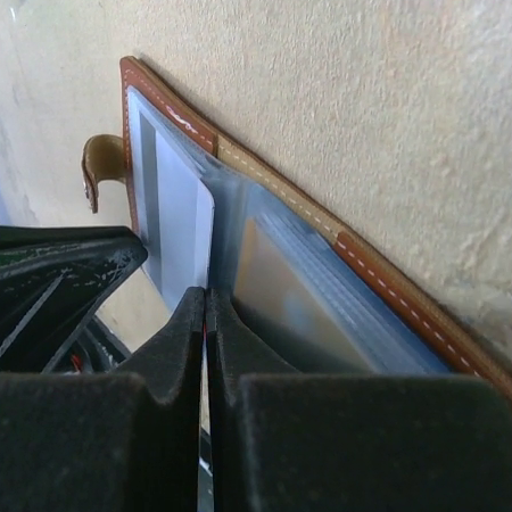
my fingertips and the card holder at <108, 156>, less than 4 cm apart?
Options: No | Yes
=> No
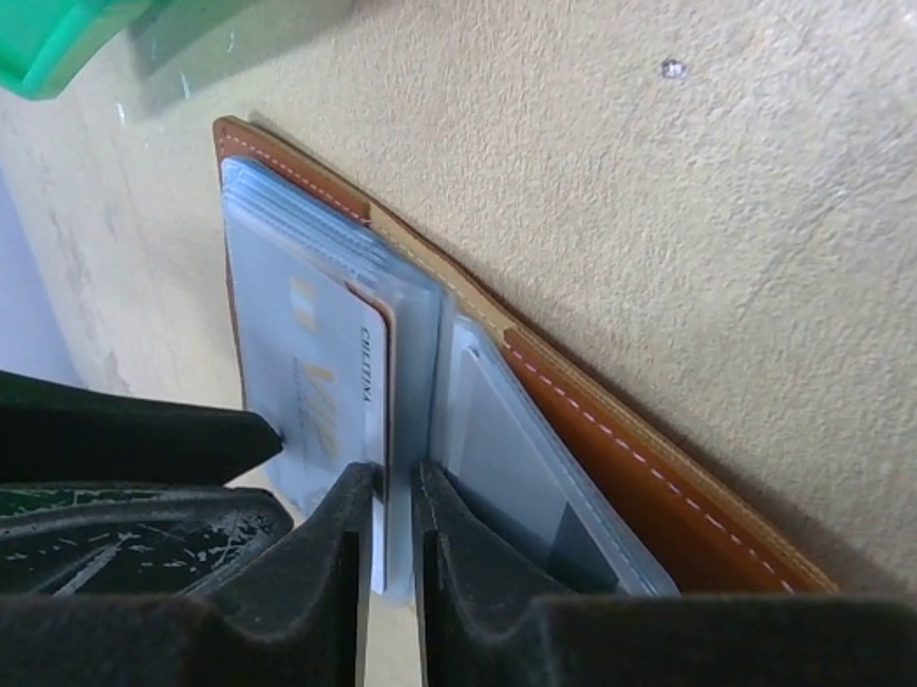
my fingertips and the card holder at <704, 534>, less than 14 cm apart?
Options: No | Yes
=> Yes
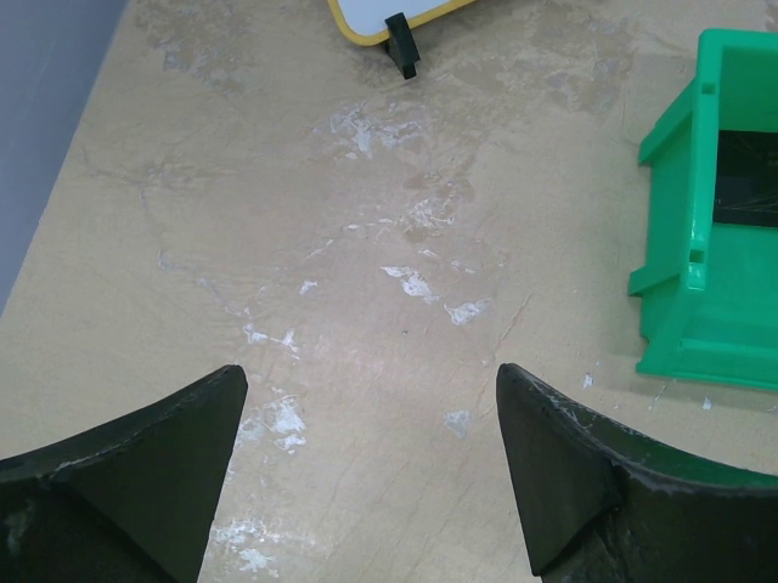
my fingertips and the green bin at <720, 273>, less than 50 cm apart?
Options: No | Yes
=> Yes
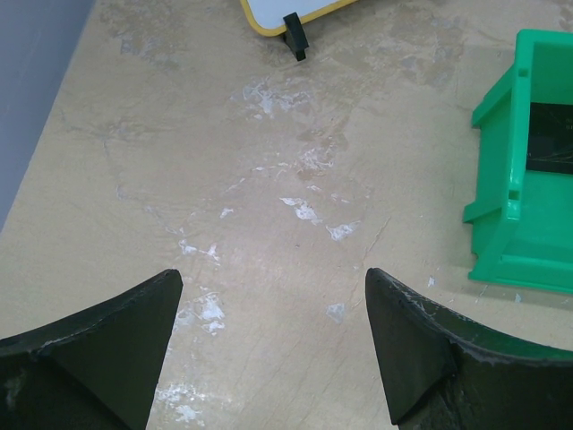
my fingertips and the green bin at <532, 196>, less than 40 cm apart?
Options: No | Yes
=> Yes
